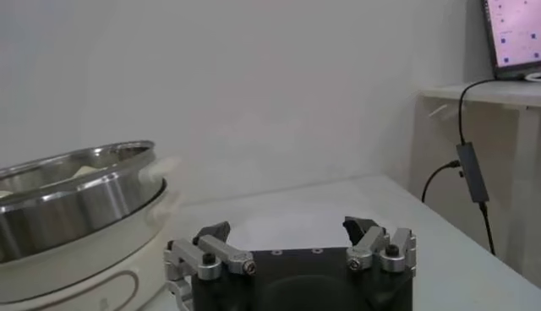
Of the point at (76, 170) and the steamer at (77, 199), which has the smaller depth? steamer at (77, 199)
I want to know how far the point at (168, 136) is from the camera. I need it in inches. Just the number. 27.0
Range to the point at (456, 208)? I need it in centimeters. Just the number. 76.6
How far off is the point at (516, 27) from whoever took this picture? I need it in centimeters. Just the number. 63.5
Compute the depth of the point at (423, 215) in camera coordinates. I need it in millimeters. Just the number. 546
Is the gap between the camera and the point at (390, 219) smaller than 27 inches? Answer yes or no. yes
